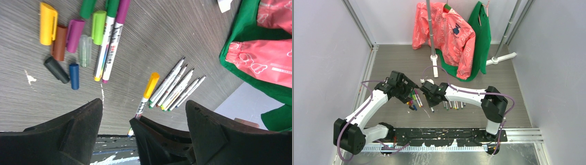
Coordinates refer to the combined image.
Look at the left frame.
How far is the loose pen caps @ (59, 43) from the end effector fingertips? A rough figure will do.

Roughly 12 centimetres

